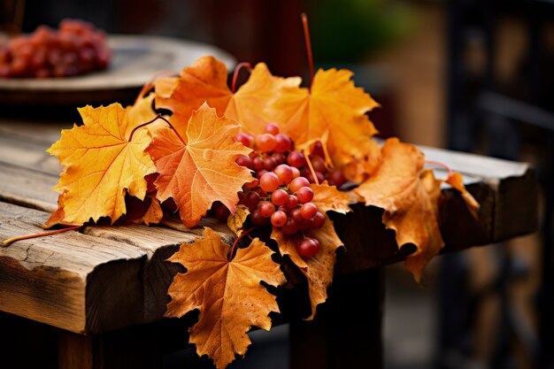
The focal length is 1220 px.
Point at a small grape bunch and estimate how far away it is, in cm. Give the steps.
Pixel: (284, 185)
Opposite edges: (263, 134), (312, 256)
Size in pixels = sqrt((312 - 263)^2 + (256 - 134)^2) = 131 px
Actual size: about 10.6 cm
Distance = focal length * actual size / size in pixels = 1220 * 10.6 / 131 = 98.7 cm
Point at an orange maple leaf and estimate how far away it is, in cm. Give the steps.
Pixel: (407, 202)
Opposite edges: (388, 140), (419, 280)
Size in pixels = sqrt((419 - 388)^2 + (280 - 140)^2) = 143 px
Actual size: about 12.4 cm
Distance = focal length * actual size / size in pixels = 1220 * 12.4 / 143 = 105.8 cm
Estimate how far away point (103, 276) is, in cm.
90.2
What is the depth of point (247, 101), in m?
1.07
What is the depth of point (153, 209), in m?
0.99
